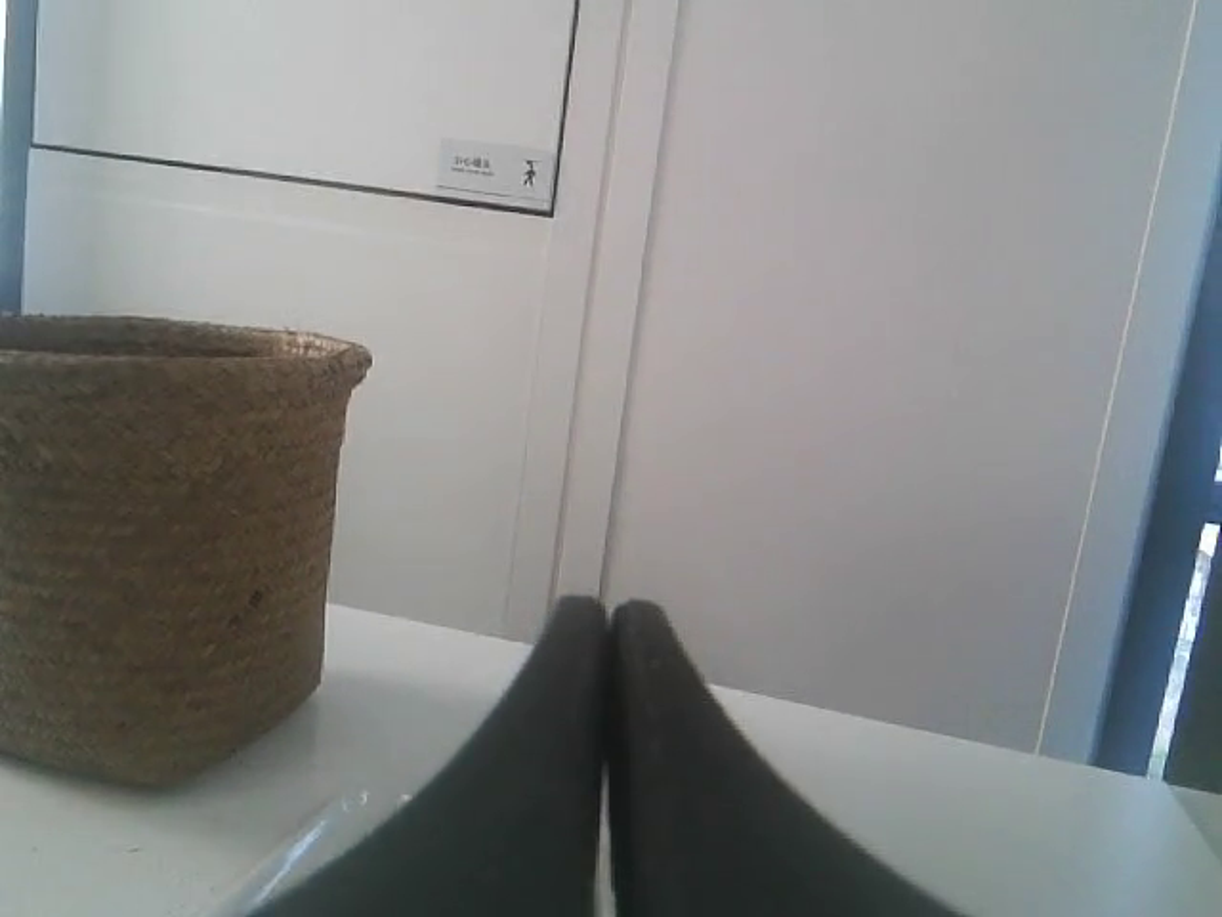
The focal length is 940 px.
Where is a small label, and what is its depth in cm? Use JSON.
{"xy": [499, 170], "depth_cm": 112.3}
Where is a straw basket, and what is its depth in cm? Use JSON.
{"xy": [155, 537], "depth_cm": 48.4}
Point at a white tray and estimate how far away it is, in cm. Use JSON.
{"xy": [289, 862], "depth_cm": 49.5}
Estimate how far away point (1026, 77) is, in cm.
90.0
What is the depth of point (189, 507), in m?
0.485
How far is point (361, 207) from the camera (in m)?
1.185
